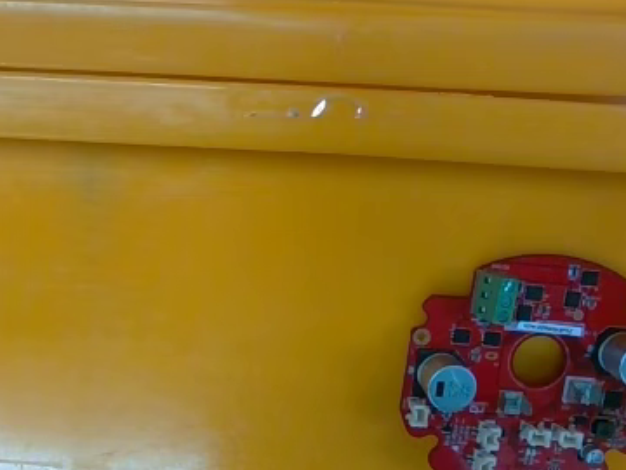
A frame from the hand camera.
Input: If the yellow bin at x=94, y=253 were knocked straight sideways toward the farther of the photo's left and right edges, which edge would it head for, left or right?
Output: right
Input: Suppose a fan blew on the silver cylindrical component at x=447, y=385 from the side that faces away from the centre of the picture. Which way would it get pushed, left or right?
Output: left
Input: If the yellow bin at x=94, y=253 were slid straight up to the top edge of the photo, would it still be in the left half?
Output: yes
